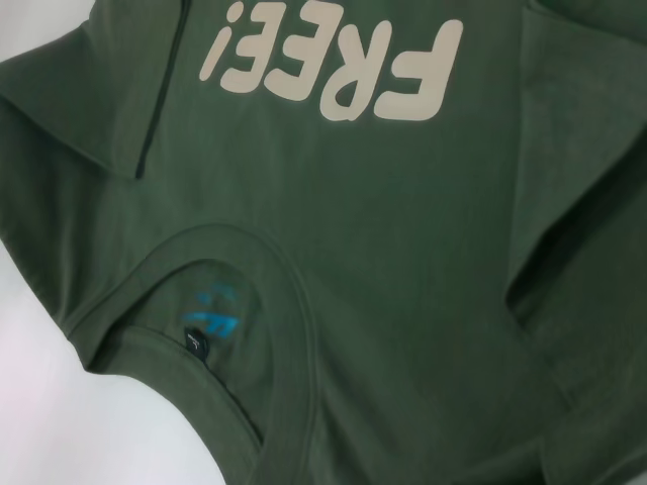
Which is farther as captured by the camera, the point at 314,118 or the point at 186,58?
the point at 186,58

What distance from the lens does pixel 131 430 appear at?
33.4 cm

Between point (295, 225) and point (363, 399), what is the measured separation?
9.0 centimetres

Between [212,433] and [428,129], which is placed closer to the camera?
[428,129]

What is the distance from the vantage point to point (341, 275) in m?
0.271

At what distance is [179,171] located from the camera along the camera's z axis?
36.2 centimetres

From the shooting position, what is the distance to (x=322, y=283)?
0.276m

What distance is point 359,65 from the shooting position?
294 millimetres

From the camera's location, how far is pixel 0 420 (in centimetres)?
41.8

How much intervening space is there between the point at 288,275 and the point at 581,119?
0.143 m

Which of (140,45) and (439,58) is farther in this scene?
(140,45)

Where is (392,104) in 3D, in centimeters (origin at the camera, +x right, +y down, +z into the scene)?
(2.8, -6.3, 27.6)

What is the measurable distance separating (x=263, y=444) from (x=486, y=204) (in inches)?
5.63

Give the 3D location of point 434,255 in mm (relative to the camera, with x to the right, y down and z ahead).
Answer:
(42, 4, 245)

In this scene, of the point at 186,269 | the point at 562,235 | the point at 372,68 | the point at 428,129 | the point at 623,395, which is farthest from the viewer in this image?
the point at 186,269

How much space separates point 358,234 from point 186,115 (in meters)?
0.159

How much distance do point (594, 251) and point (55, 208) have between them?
13.42 inches

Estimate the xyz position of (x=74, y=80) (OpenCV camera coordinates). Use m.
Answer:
(-0.182, -0.118, 0.441)

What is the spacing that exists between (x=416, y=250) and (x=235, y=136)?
0.138 metres

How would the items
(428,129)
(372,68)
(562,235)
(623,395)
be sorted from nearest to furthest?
(623,395), (562,235), (428,129), (372,68)

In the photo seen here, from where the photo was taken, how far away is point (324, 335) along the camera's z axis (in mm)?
268

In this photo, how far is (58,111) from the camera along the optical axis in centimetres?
43.0

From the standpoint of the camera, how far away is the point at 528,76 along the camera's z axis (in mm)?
235
